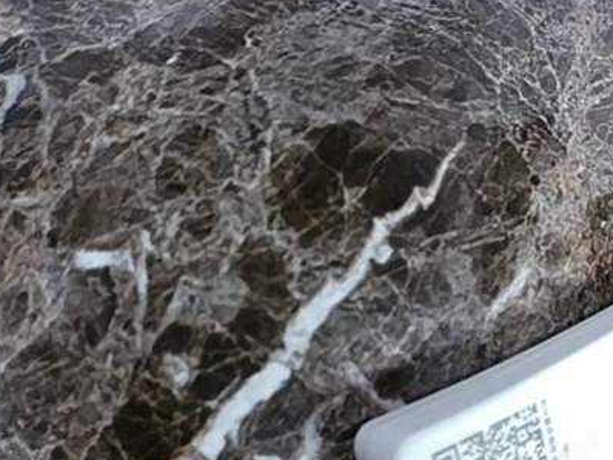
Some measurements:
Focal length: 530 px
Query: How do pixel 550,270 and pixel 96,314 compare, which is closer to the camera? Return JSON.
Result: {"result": "pixel 96,314"}
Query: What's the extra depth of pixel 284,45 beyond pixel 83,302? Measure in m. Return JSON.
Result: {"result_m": 0.023}
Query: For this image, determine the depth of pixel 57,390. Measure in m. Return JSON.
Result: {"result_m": 0.088}
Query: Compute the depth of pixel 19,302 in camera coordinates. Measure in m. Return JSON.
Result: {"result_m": 0.089}
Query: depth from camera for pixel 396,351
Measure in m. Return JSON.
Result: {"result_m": 0.109}
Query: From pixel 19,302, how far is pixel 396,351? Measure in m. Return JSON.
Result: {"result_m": 0.077}
